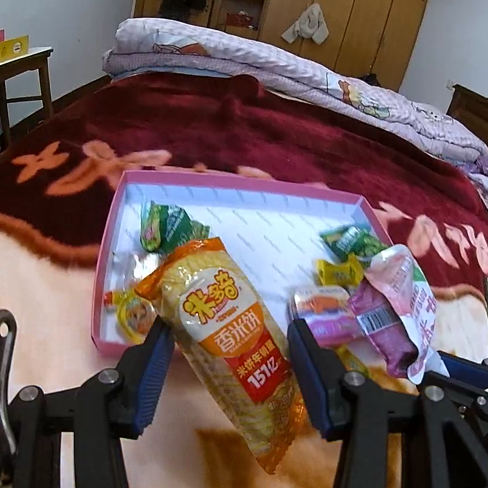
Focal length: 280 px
how wide would u say the orange rice-cracker pack is
(A) 3.4 inches (B) 1.5 inches (C) 0.7 inches
(B)
At what distance from the camera does the orange rice-cracker pack appear?
(A) 19.3 inches (B) 1.9 inches (C) 8.8 inches (D) 4.1 inches
(D)
